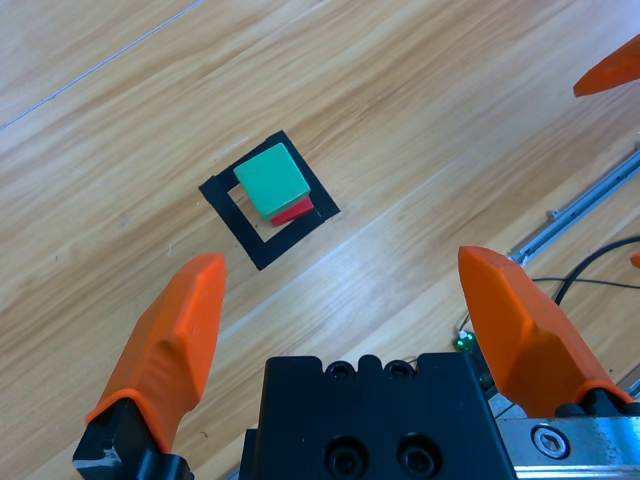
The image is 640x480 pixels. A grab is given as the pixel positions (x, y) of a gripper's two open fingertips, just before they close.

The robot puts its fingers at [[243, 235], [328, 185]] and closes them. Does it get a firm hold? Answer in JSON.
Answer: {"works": true}

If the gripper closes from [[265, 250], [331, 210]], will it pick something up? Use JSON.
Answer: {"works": false, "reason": "misses"}

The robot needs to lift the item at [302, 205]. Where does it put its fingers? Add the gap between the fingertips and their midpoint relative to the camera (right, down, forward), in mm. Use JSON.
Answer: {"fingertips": [[241, 211], [308, 172]], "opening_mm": 68, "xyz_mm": [-38, -45, 346]}

